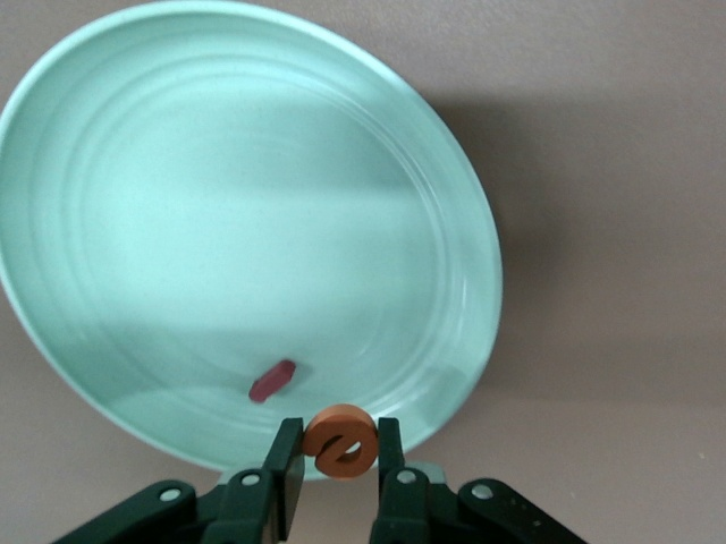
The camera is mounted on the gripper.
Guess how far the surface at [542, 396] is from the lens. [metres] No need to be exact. About 0.21 m.
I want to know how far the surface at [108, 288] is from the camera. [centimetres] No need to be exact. The depth is 20 cm.
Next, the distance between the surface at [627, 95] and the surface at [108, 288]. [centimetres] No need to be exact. 22 cm
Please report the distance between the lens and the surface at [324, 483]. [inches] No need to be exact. Around 10 in.
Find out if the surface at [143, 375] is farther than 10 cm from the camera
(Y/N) Y
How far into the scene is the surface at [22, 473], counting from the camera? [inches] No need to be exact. Depth: 11 in.
